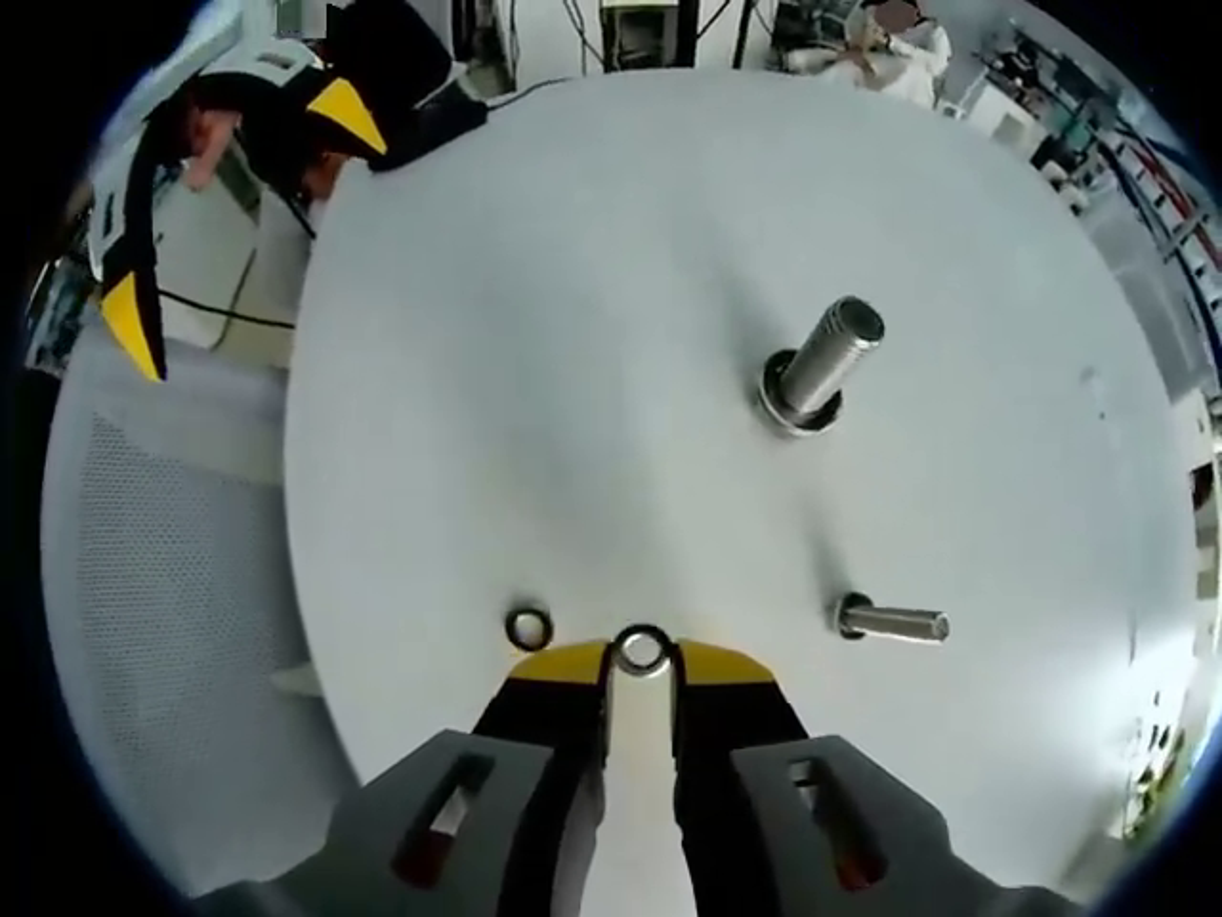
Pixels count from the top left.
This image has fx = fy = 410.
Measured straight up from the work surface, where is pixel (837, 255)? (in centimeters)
0.0
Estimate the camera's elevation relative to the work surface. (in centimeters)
15.1
